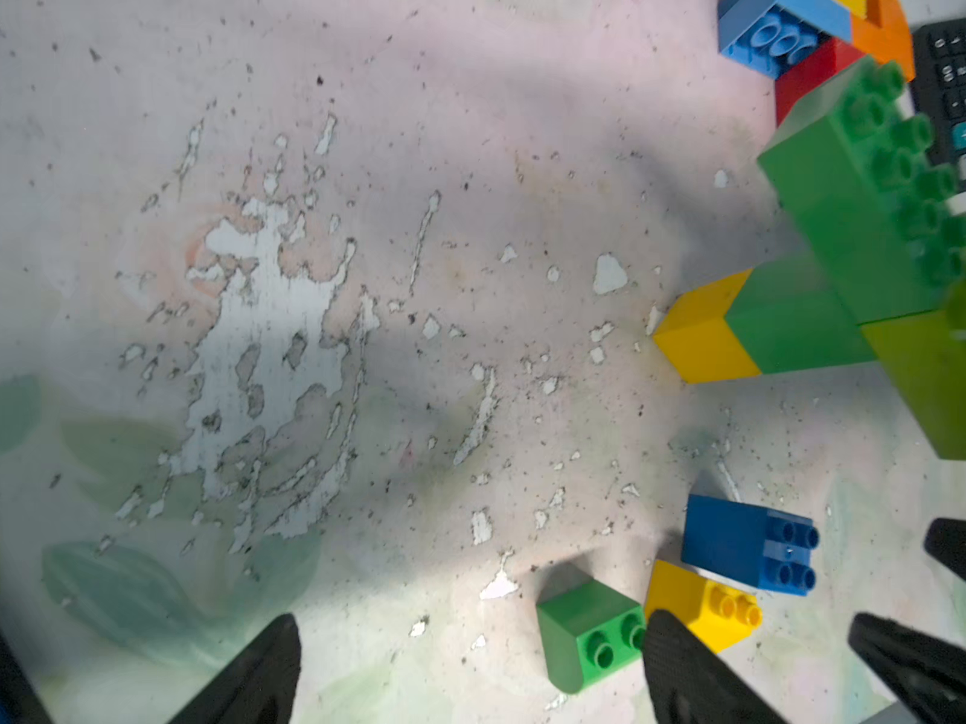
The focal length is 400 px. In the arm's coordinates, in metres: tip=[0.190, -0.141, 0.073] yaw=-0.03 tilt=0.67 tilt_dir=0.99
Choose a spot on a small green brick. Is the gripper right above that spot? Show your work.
Small green brick: pixel (591, 622)
Going straight down, the gripper lands at: (409, 547)
Gap right in the picture ≈ 0.064 m
Gap up in the picture ≈ -0.026 m
Picture right, in the arm's axes = (cos(yaw), sin(yaw)) = (cos(-0.03), sin(-0.03)) = (1.000, -0.030)
Picture up, in the arm's axes = (-sin(yaw), cos(yaw)) = (0.030, 1.000)
Move = gap right × picture right + gap up × picture up = 0.064 × (1.000, -0.030) + (-0.026) × (0.030, 1.000) = (0.063, -0.028) m
Target = tip + move = (0.190, -0.141) + (0.063, -0.028) = (0.253, -0.169) m
Distance to move = √(0.063² + (-0.028)²) = 0.069 m
Lined up (within 0.02 m)? 0.069 ≥ 0.02, so no
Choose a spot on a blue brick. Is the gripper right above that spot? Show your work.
Blue brick: pixel (753, 544)
Going straight down, the gripper lands at: (409, 547)
Gap right in the picture ≈ 0.138 m
Gap up in the picture ≈ -0.004 m
Picture right, in the arm's axes = (cos(yaw), sin(yaw)) = (cos(-0.03), sin(-0.03)) = (1.000, -0.030)
Picture up, in the arm's axes = (-sin(yaw), cos(yaw)) = (0.030, 1.000)
Move = gap right × picture right + gap up × picture up = 0.138 × (1.000, -0.030) + (-0.004) × (0.030, 1.000) = (0.138, -0.008) m
Target = tip + move = (0.190, -0.141) + (0.138, -0.008) = (0.328, -0.149) m
Distance to move = √(0.138² + (-0.008)²) = 0.138 m
Lined up (within 0.02 m)? 0.138 ≥ 0.02, so no
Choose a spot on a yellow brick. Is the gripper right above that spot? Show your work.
Yellow brick: pixel (721, 612)
Going straight down, the gripper lands at: (409, 547)
Gap right in the picture ≈ 0.116 m
Gap up in the picture ≈ -0.026 m
Picture right, in the arm's axes = (cos(yaw), sin(yaw)) = (cos(-0.03), sin(-0.03)) = (1.000, -0.030)
Picture up, in the arm's axes = (-sin(yaw), cos(yaw)) = (0.030, 1.000)
Move = gap right × picture right + gap up × picture up = 0.116 × (1.000, -0.030) + (-0.026) × (0.030, 1.000) = (0.115, -0.029) m
Target = tip + move = (0.190, -0.141) + (0.115, -0.029) = (0.305, -0.170) m
Distance to move = √(0.115² + (-0.029)²) = 0.119 m
Lined up (within 0.02 m)? 0.119 ≥ 0.02, so no
